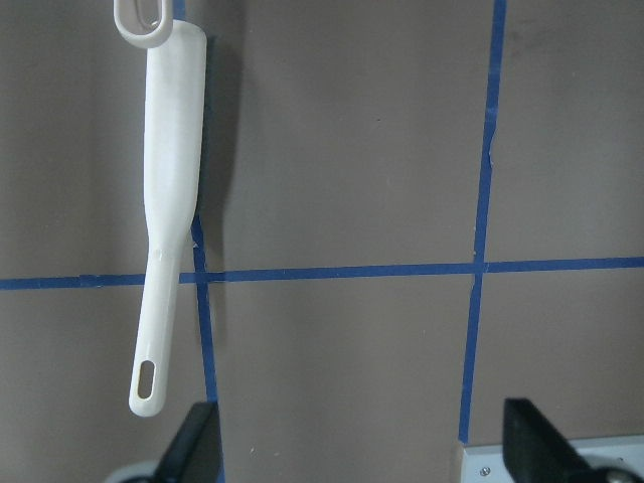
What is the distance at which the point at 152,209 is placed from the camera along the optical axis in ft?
1.09

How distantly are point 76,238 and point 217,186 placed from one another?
12.6cm

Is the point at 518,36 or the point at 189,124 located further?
the point at 518,36

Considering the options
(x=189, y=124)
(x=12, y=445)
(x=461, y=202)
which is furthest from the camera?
(x=12, y=445)

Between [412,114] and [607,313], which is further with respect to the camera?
[607,313]

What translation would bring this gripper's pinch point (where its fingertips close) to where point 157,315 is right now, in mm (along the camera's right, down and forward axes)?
(-137, -3, 184)

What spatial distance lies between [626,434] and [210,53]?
539 mm

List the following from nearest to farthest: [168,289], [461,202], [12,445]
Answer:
[168,289] < [461,202] < [12,445]

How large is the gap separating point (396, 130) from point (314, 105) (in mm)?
70

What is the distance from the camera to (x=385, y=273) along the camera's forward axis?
411 mm

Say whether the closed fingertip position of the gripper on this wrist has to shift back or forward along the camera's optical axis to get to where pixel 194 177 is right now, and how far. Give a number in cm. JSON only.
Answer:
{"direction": "forward", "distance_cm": 17.2}

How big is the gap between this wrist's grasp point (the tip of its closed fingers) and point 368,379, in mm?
291

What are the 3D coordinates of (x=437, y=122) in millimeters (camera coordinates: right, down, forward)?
(89, -94, 378)

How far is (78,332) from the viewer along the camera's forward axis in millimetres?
409

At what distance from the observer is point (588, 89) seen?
378 mm

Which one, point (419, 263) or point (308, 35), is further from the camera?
point (419, 263)

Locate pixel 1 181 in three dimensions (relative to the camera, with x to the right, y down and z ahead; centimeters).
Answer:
(-26.1, -4.5, 36.9)

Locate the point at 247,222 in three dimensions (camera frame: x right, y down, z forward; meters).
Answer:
(-0.068, -0.013, 0.391)

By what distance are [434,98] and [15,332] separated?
0.41 metres

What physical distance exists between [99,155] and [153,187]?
7.8 centimetres

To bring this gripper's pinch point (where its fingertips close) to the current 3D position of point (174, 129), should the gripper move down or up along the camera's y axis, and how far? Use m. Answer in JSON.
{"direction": "up", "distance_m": 0.135}

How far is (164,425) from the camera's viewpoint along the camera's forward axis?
44.0 centimetres

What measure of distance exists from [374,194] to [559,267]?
0.18 meters

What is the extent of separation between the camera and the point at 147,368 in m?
0.35

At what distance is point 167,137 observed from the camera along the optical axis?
1.046 feet

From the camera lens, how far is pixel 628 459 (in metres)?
0.48

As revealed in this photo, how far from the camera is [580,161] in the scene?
15.53 inches
